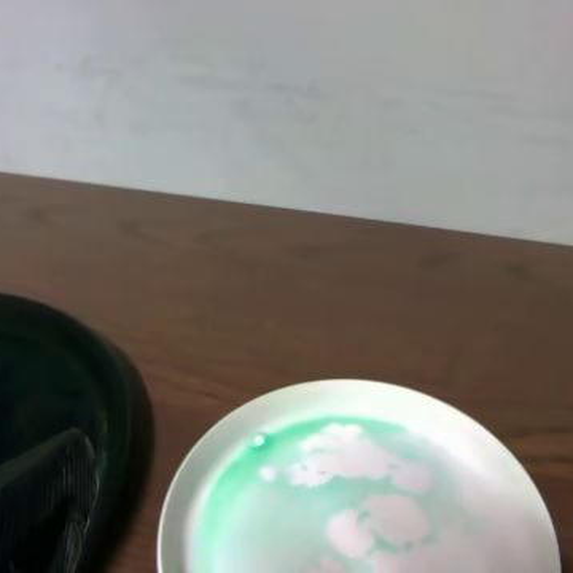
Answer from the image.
### According to the camera on the gripper, do we move up or down to point at the plate near (347, 478)?
Down

### Approach-axis distance from fingertips to the plate near (347, 478), please.
6 in

